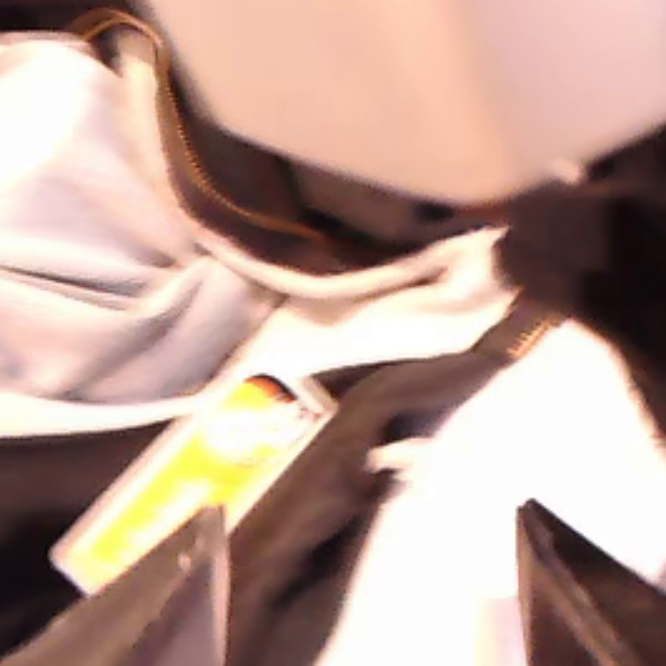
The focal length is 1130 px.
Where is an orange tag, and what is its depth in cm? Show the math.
Location: (226, 454)
Endpoints: (87, 592), (296, 383)
Apparent span = sqrt((296 - 87)^2 + (592 - 383)^2) = 296 px
True span: about 10.0 cm
Depth = focal length * true span / apparent span = 1130 * 10.0 / 296 = 38.2 cm
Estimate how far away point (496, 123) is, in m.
0.10
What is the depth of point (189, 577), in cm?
11.0
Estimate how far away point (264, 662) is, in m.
0.33
